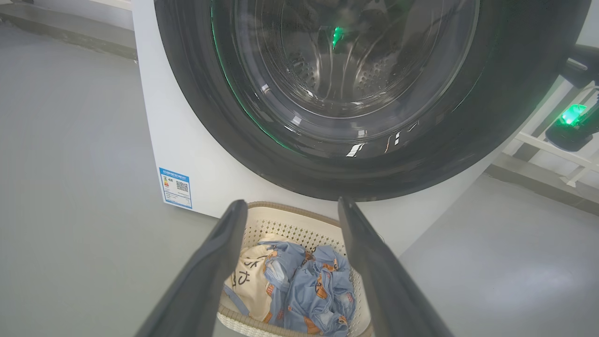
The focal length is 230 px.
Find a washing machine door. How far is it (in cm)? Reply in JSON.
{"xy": [491, 117], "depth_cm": 28.8}
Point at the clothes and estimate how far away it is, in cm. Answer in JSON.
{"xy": [308, 285], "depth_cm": 43.0}
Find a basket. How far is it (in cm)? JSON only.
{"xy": [290, 224], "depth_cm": 51.6}
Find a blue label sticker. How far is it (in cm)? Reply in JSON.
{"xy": [176, 187], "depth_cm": 51.9}
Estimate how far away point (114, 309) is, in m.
0.397
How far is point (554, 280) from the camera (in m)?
0.750
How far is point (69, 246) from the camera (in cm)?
45.0
